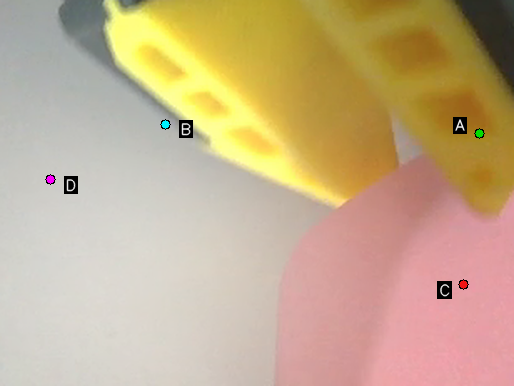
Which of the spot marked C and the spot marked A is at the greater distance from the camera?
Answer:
The spot marked C
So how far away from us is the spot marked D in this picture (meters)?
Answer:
Around 0.154 m
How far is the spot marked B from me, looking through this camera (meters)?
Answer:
Around 0.165 m
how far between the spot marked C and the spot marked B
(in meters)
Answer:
Around 0.083 m
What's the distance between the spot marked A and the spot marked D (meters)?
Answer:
Around 0.102 m
